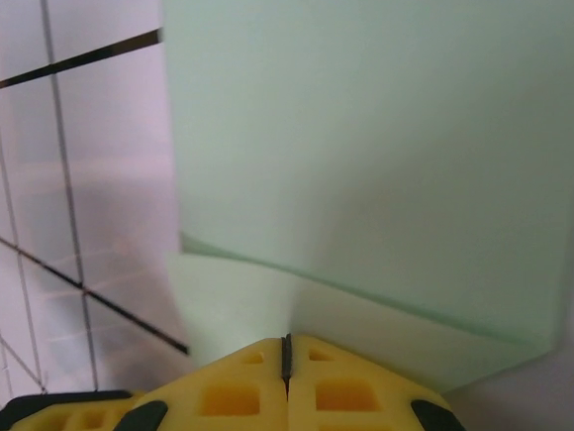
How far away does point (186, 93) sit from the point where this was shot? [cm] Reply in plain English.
I'd estimate 10.8 centimeters.
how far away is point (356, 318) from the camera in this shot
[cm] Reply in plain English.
Roughly 8.4 centimeters from the viewpoint.
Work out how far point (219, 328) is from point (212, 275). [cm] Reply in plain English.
Around 1.7 centimeters, point to point.
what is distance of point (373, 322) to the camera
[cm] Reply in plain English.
Approximately 8.1 centimeters.
